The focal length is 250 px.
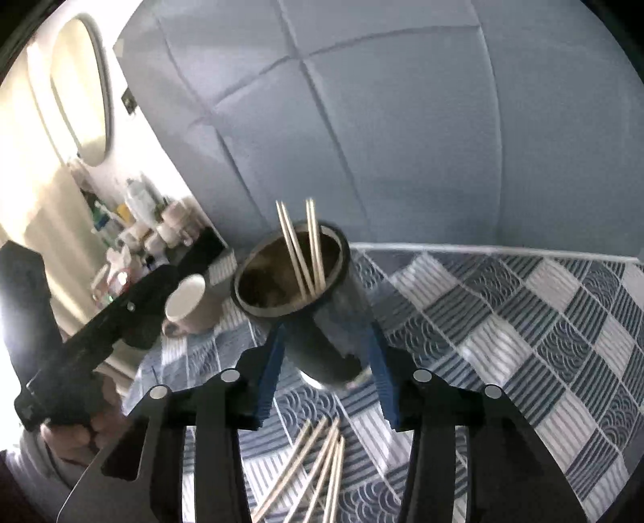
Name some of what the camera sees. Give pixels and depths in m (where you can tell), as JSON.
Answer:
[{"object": "loose chopsticks", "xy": [315, 466], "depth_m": 0.206}, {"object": "mug", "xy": [189, 305]}, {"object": "standing chopsticks", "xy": [315, 249], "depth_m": 0.221}, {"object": "cloth", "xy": [523, 322], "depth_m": 0.230}]

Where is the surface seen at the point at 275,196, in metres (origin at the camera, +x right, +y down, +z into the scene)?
(-0.079, -0.125, 0.413)

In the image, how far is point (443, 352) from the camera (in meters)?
0.256

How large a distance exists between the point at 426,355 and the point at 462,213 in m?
0.196

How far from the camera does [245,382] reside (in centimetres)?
7.7

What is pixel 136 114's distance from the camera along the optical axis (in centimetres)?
36.0

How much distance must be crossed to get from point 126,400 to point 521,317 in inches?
28.09

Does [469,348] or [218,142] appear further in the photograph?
[218,142]

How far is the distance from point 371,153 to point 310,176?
10.4cm

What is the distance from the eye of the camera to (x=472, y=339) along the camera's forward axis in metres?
0.248

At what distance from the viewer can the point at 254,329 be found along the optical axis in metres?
0.382

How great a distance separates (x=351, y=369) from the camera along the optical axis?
0.244 meters

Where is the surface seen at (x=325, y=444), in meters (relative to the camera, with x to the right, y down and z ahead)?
(0.005, 0.195, 0.223)

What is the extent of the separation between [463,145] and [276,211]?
0.333m

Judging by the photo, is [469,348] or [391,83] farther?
[469,348]

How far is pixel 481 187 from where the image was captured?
10.03 inches

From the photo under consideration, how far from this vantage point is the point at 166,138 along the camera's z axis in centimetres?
39.2

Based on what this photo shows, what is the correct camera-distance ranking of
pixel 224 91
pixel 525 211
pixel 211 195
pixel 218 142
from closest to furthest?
pixel 525 211 < pixel 224 91 < pixel 218 142 < pixel 211 195
